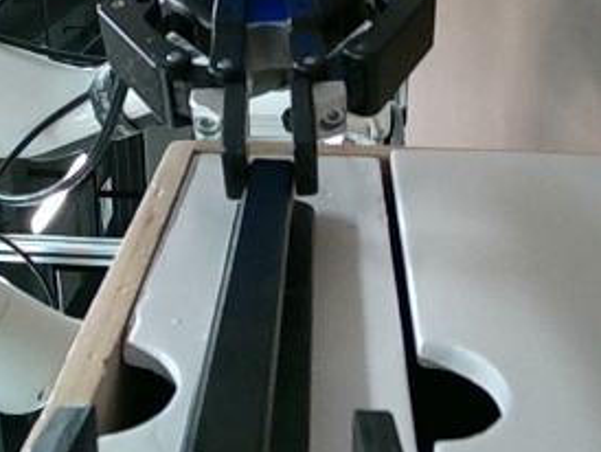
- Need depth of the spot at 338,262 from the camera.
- Approx. 274 mm
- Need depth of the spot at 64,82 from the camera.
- Approx. 553 mm
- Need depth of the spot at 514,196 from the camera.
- Approx. 317 mm
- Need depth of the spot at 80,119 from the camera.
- Approx. 556 mm
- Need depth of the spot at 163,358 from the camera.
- Approx. 232 mm
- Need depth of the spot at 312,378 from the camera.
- Approx. 222 mm
